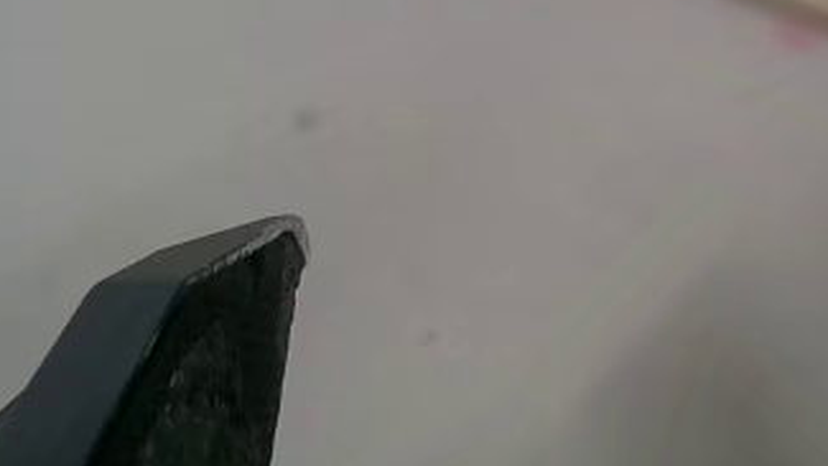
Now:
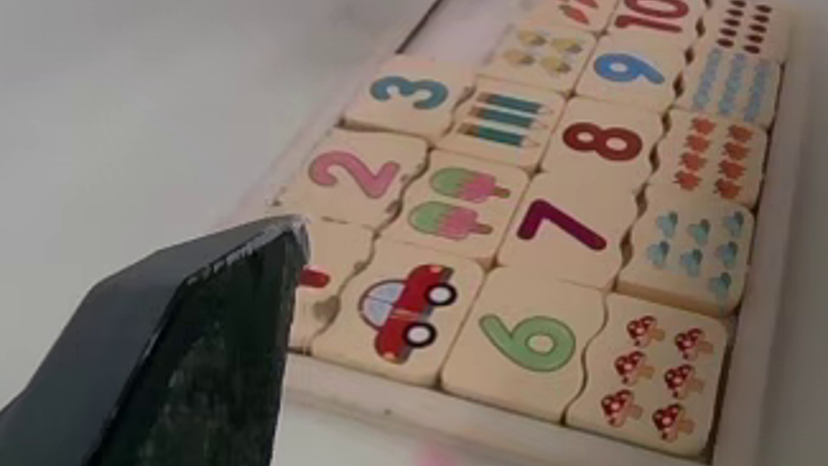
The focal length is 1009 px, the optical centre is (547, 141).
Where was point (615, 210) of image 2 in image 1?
out of view
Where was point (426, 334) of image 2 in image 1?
out of view
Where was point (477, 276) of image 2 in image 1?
out of view
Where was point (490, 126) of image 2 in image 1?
out of view
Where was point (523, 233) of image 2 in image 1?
out of view
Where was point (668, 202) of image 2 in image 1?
out of view
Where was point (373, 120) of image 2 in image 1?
out of view
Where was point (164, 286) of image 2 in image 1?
on the gripper
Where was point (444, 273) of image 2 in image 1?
out of view
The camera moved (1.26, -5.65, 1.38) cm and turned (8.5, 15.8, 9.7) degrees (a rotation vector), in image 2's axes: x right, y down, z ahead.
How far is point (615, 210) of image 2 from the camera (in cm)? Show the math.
Match in image 1: out of view, so can't triangulate
Depth by eye ~ 24.7 cm
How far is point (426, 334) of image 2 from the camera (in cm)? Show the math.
Match in image 1: out of view, so can't triangulate
Depth by eye ~ 21.0 cm
